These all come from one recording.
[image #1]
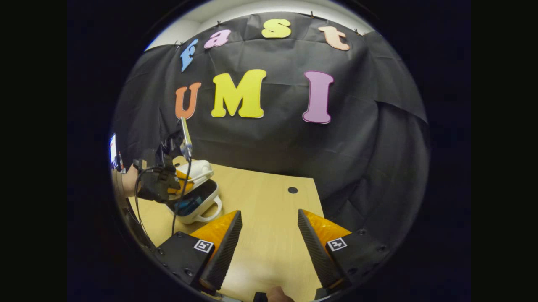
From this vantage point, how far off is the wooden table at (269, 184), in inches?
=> roughly 29.8 inches
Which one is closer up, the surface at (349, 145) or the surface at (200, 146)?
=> the surface at (349, 145)
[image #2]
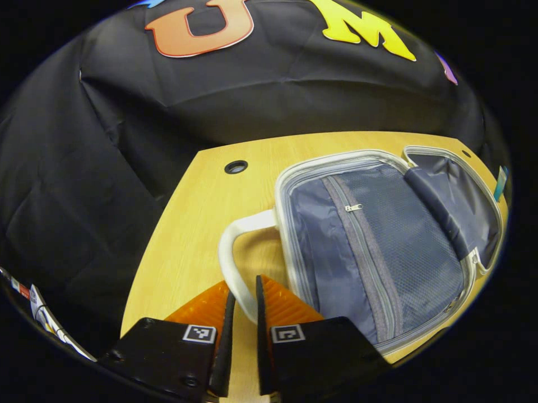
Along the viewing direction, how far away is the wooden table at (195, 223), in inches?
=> roughly 10.0 inches
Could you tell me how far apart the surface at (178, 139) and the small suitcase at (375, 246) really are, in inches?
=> roughly 20.3 inches
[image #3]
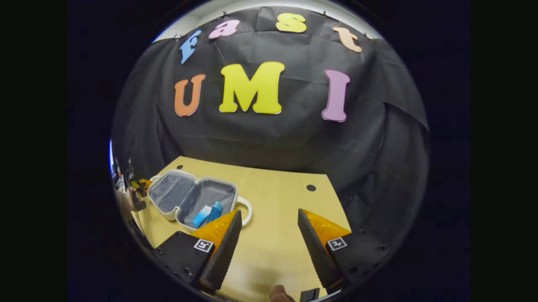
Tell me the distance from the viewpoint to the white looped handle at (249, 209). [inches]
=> roughly 19.2 inches
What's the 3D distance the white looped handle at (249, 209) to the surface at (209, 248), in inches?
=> roughly 17.3 inches
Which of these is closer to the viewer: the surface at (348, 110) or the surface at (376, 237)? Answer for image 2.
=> the surface at (376, 237)
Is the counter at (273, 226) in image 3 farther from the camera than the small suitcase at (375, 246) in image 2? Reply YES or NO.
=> YES
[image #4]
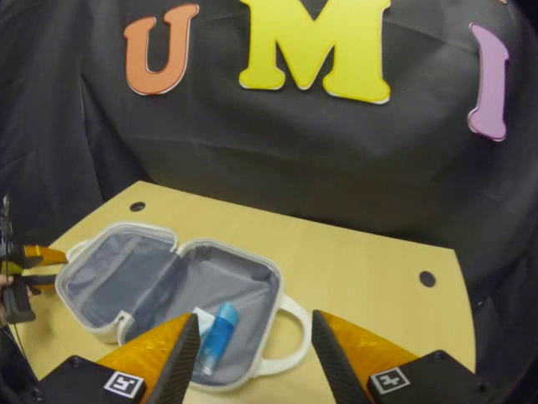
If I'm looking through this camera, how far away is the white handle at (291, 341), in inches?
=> roughly 15.6 inches
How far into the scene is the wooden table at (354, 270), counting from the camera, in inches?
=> roughly 21.8 inches
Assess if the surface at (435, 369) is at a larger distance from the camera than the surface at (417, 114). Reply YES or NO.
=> NO
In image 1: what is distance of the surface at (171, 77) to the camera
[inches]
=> roughly 27.5 inches
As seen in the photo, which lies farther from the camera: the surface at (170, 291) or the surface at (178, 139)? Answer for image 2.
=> the surface at (178, 139)
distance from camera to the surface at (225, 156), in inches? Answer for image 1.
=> roughly 34.3 inches
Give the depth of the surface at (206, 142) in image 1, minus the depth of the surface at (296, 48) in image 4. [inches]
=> 13.3 inches
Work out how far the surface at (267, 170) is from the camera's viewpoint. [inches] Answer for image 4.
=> roughly 26.7 inches
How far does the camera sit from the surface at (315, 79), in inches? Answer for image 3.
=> roughly 21.3 inches
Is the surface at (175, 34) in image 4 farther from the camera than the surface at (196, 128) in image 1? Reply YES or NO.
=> NO
